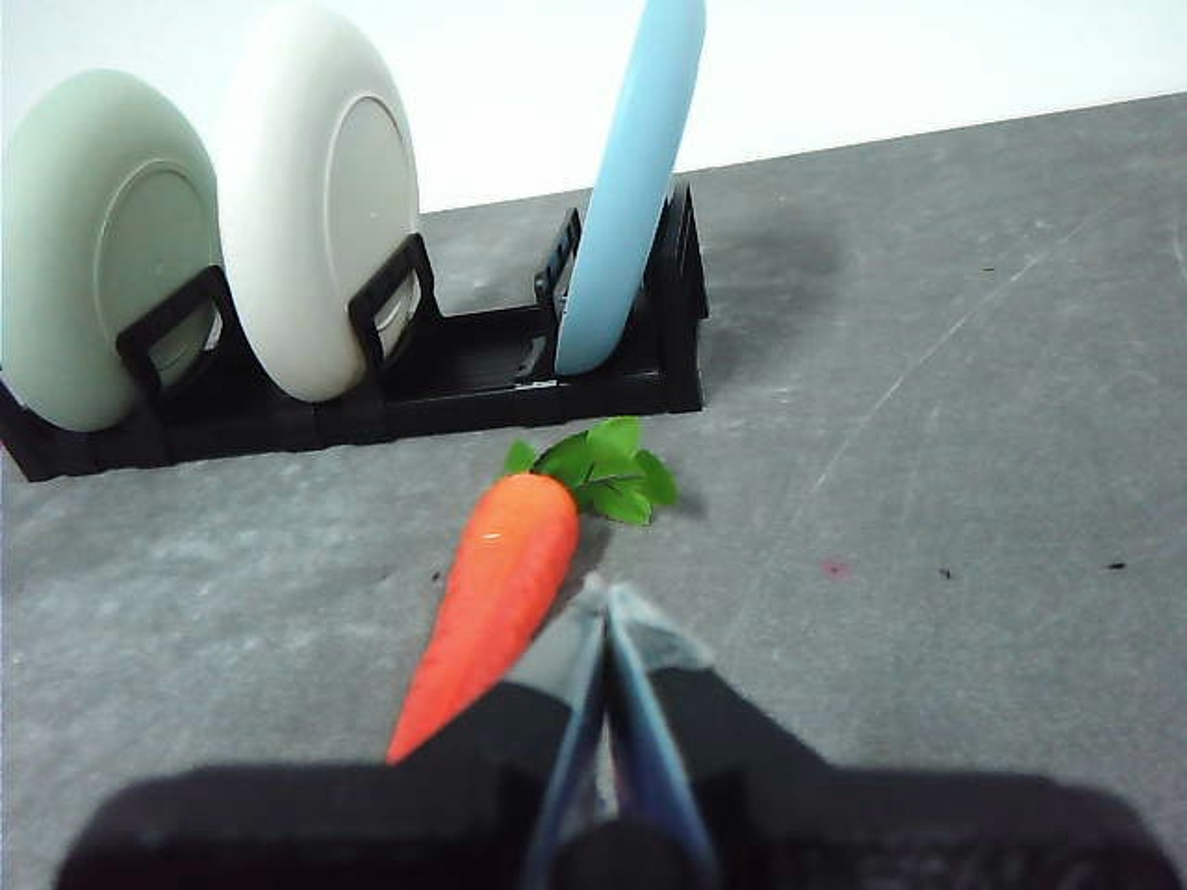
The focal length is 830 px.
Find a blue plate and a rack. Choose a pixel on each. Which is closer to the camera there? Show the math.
Blue plate: pixel (661, 75), depth ~ 32.1 cm
Rack: pixel (475, 369), depth ~ 49.2 cm
Depths: 32.1 < 49.2
Closer: blue plate
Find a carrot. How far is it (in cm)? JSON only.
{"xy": [516, 546], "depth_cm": 29.9}
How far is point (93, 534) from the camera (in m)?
0.429
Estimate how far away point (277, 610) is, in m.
0.348
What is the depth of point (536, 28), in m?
0.710
